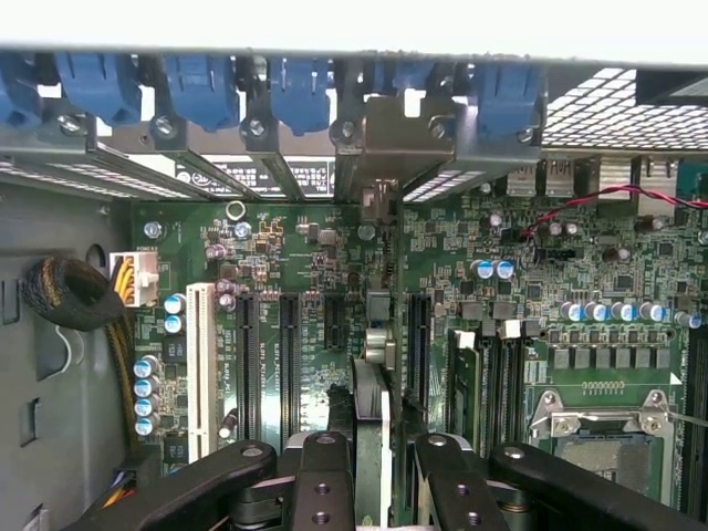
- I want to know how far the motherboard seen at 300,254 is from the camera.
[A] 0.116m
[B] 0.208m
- B
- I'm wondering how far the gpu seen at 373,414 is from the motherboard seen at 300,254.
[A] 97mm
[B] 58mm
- A
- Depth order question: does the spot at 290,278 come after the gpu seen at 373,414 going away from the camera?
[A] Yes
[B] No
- A
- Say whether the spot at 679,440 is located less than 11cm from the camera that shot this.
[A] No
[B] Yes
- A
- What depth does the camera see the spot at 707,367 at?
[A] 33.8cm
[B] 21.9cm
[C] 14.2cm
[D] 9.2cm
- B
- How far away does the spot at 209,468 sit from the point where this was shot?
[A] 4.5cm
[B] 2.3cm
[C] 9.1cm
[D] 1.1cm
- C
